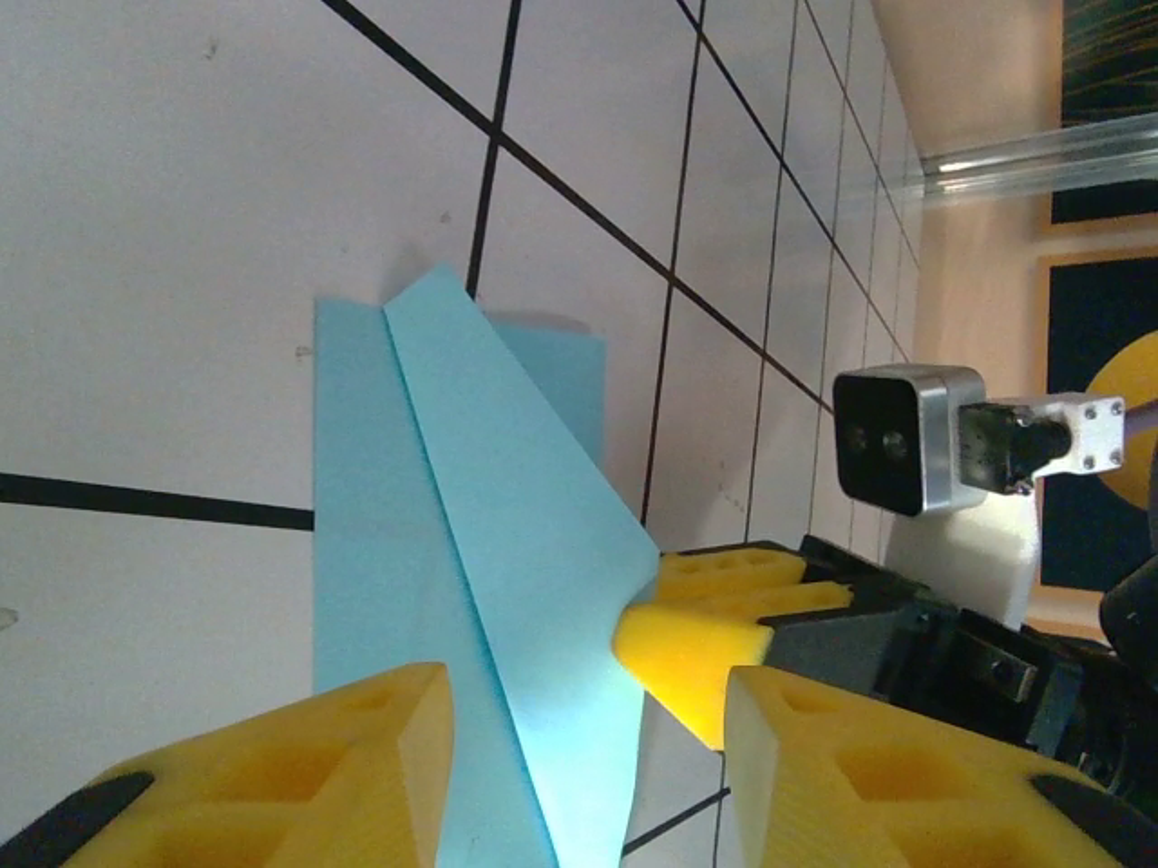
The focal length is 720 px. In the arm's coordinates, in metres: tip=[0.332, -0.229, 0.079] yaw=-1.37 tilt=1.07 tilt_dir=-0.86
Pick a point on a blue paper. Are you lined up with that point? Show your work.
Blue paper: pixel (556, 556)
Where the gripper would land if it went straight down: (267, 621)
Offset right in the picture: about 0.074 m
Offset up in the picture: about 0.002 m
Picture right, in the arm's axes = (cos(yaw), sin(yaw)) = (cos(-1.37), sin(-1.37)) = (0.199, -0.980)
Picture up, in the arm's axes = (-sin(yaw), cos(yaw)) = (0.980, 0.199)
Move = offset right * picture right + offset up * picture up = 0.074 * (0.199, -0.980) + 0.002 * (0.980, 0.199) = (0.017, -0.072) m
Target = tip + move = (0.332, -0.229) + (0.017, -0.072) = (0.349, -0.301) m
Distance to move = sqrt(0.017^2 + (-0.072)^2) = 0.074 m
Lined up (within 0.02 m)? 0.074 >= 0.02, so no
